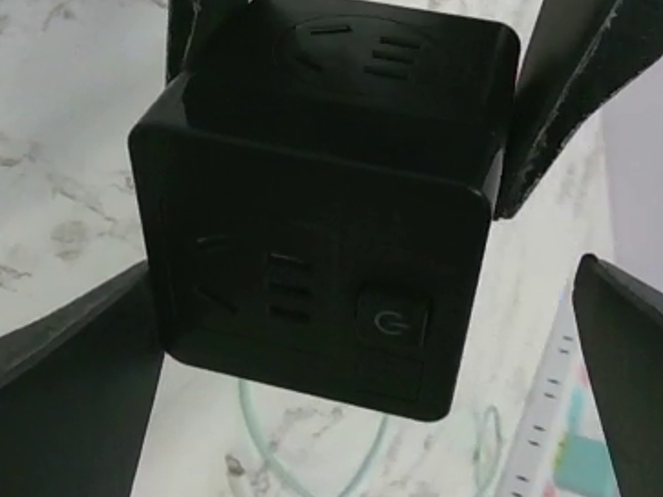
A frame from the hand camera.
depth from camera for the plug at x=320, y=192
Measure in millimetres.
approx. 111mm
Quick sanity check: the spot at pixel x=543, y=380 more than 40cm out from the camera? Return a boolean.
true
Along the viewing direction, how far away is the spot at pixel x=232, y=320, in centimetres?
approx. 13cm
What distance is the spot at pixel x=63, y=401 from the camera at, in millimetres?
approx. 105mm
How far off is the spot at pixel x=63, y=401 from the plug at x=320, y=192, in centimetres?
approx. 5cm
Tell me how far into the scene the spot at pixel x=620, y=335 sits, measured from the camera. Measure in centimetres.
approx. 12cm
